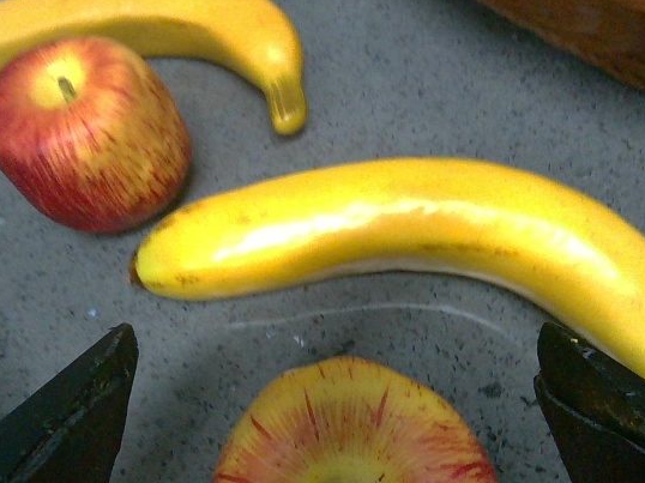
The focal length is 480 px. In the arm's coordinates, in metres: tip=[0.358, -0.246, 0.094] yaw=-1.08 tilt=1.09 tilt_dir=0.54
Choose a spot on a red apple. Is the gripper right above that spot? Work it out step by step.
Red apple: at (351, 453)
Where the gripper would land: (326, 354)
Error right in the image: about 0.004 m
Error up in the image: about -0.022 m
Image right, in the arm's axes = (cos(yaw), sin(yaw)) = (cos(-1.08), sin(-1.08)) = (0.471, -0.882)
Image up, in the arm's axes = (-sin(yaw), cos(yaw)) = (0.882, 0.471)
Move = error right * image right + error up * image up = 0.004 * (0.471, -0.882) + (-0.022) * (0.882, 0.471) = (-0.018, -0.014) m
New position = tip + move = (0.358, -0.246) + (-0.018, -0.014) = (0.340, -0.260) m
Distance to move = sqrt((-0.018)^2 + (-0.014)^2) = 0.023 m
Lined up (within 0.02 m)? 0.023 >= 0.02, so no
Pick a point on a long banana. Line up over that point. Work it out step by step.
Long banana: at (407, 230)
Where the gripper would land: (326, 354)
Error right in the image: about 0.028 m
Error up in the image: about 0.048 m
Image right, in the arm's axes = (cos(yaw), sin(yaw)) = (cos(-1.08), sin(-1.08)) = (0.471, -0.882)
Image up, in the arm's axes = (-sin(yaw), cos(yaw)) = (0.882, 0.471)
Move = error right * image right + error up * image up = 0.028 * (0.471, -0.882) + 0.048 * (0.882, 0.471) = (0.056, -0.002) m
New position = tip + move = (0.358, -0.246) + (0.056, -0.002) = (0.414, -0.248) m
Distance to move = sqrt(0.056^2 + (-0.002)^2) = 0.056 m
Lined up already (within 0.02 m)? 0.056 >= 0.02, so no
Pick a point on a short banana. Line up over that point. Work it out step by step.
Short banana: at (131, 13)
Where the gripper would land: (326, 354)
Error right in the image: about -0.086 m
Error up in the image: about 0.170 m
Image right, in the arm's axes = (cos(yaw), sin(yaw)) = (cos(-1.08), sin(-1.08)) = (0.471, -0.882)
Image up, in the arm's axes = (-sin(yaw), cos(yaw)) = (0.882, 0.471)
Move = error right * image right + error up * image up = -0.086 * (0.471, -0.882) + 0.170 * (0.882, 0.471) = (0.109, 0.156) m
New position = tip + move = (0.358, -0.246) + (0.109, 0.156) = (0.467, -0.090) m
Distance to move = sqrt(0.109^2 + 0.156^2) = 0.190 m
Lined up already (within 0.02 m)? 0.190 >= 0.02, so no
